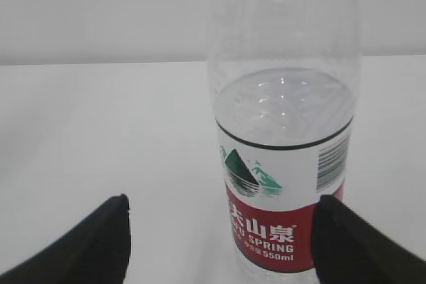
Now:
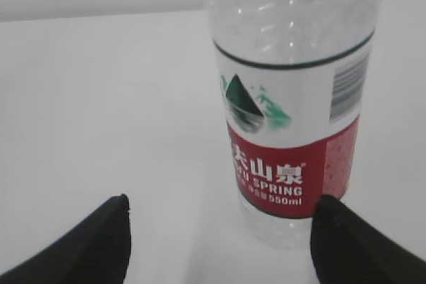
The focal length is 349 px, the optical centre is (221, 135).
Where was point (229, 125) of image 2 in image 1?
[227, 187]
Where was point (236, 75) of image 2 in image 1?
[234, 150]
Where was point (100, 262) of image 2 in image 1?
on the gripper
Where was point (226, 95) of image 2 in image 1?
[226, 163]
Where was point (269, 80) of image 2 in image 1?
[264, 156]
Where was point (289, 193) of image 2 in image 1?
[282, 250]
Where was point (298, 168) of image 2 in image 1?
[290, 229]
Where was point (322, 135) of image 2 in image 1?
[310, 202]
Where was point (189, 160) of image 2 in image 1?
[187, 207]
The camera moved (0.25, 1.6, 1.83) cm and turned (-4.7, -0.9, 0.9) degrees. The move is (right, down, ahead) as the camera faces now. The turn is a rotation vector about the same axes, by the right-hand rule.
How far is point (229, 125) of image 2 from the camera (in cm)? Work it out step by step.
Same point in image 1: (227, 187)
Lens distortion: small
With the camera's turn undone = (227, 187) rotated by (4.7, 0.9, -0.9) degrees = (233, 158)
Disparity in y = 158 - 125 = 33 px
Pixels from centre = 158 - 135 = 23 px
Depth = (focal length * move down - pixels from centre * move ahead) / disparity = (349 * 1.6 - 23 * 1.83) / 33 = (558.4 - 42.09) / 33 = 516.31 / 33 = 15.6 cm
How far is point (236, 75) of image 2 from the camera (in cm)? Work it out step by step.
Same point in image 1: (234, 150)
Lens distortion: small
With the camera's turn undone = (234, 150) rotated by (4.7, 0.9, -0.9) degrees = (240, 121)
Disparity in y = 121 - 75 = 46 px
Pixels from centre = 121 - 135 = -14 px
Depth = (focal length * move down - pixels from centre * move ahead) / disparity = (349 * 1.6 - (-14) * 1.83) / 46 = (558.4 - (-25.62)) / 46 = 584.02 / 46 = 12.7 cm
